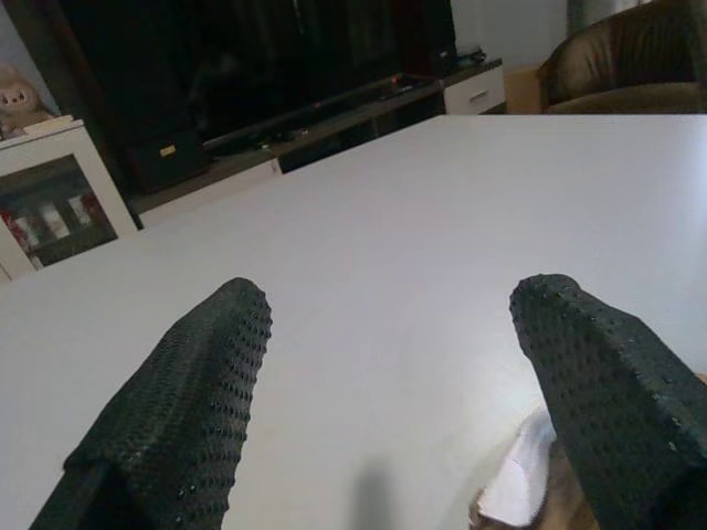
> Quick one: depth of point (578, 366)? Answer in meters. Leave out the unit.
0.078
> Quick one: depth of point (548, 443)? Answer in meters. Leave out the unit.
0.154
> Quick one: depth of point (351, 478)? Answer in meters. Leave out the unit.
0.174
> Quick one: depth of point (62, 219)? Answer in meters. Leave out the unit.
1.202
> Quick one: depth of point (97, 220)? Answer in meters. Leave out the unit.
1.246
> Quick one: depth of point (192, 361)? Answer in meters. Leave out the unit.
0.068
